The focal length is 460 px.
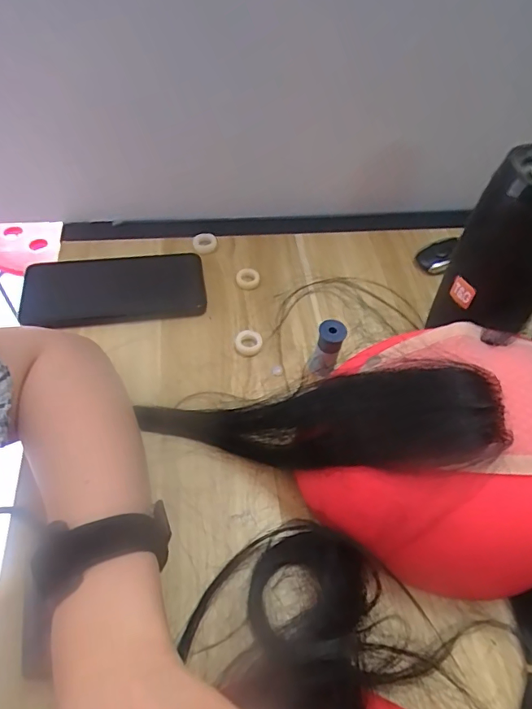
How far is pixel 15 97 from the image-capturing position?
0.292m

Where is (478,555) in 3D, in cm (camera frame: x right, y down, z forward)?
(11.9, 11.2, 25.9)

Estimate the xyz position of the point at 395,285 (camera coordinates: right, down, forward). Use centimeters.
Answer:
(13.1, -6.9, 46.8)

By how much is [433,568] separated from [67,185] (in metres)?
0.421

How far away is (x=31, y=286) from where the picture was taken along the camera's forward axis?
44.2cm

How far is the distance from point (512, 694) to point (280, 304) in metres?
0.324

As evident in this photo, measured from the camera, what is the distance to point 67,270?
0.445m

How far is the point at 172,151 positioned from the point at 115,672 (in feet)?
1.082

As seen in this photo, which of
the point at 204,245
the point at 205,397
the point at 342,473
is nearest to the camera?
the point at 342,473

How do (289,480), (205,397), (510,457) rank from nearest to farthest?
(510,457) < (289,480) < (205,397)

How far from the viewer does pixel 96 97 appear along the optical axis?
26.2 cm

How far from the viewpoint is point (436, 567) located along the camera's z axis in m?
0.270

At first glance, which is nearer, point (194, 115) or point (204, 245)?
point (194, 115)

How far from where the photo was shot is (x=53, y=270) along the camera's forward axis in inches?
17.32

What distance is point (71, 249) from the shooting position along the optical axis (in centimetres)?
48.9

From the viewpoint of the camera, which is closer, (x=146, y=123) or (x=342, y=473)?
(x=342, y=473)

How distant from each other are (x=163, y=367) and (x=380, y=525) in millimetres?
219

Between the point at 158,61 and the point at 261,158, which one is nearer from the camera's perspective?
the point at 158,61

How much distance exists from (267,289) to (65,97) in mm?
231

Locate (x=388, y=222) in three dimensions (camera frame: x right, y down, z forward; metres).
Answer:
(0.138, -0.149, 0.524)

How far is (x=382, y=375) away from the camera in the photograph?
266 mm

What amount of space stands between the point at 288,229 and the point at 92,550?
1.242 ft

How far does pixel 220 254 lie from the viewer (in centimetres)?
47.8
